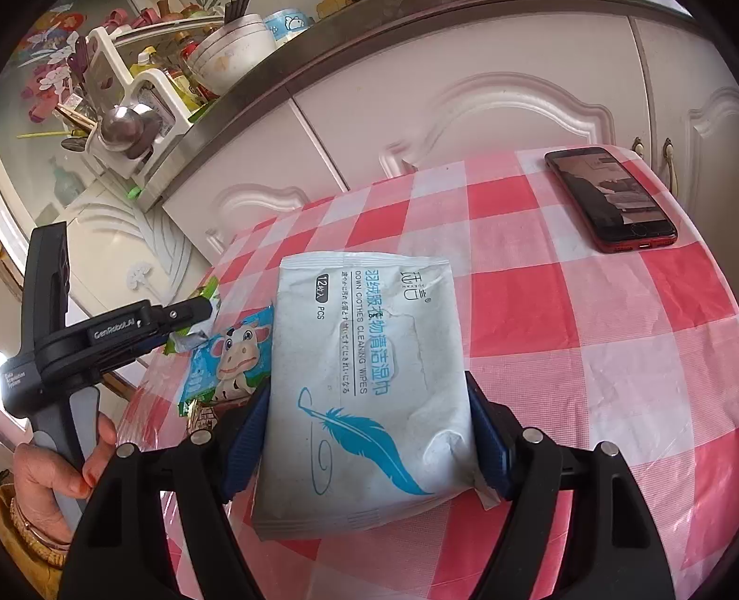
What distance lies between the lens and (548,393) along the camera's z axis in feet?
0.335

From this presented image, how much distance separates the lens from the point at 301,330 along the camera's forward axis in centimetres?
12.7

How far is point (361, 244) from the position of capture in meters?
0.250

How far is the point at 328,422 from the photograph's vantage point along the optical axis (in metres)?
0.096

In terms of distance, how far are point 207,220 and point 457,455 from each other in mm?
563

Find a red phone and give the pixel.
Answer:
[611, 199]

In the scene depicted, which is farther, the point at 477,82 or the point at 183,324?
the point at 477,82

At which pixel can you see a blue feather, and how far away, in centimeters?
(366, 441), 9.0 centimeters

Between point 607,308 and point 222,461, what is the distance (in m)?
0.173

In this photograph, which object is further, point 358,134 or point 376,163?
point 376,163

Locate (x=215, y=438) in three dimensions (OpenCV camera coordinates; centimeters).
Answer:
(-4.7, 4.3, 7.2)

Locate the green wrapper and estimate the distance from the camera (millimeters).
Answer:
(209, 290), 207 millimeters

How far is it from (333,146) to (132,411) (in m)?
0.449

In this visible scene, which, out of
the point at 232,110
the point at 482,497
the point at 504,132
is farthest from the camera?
the point at 232,110

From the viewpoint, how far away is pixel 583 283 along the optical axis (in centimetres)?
12.4

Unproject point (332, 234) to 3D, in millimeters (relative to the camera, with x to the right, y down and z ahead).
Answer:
(-37, -67, 287)

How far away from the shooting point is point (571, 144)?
0.226 meters

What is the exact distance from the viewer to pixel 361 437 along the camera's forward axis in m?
0.091

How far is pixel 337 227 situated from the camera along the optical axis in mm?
295

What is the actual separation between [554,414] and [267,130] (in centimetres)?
41.0

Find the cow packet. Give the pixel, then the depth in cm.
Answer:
[235, 359], 19.6 cm
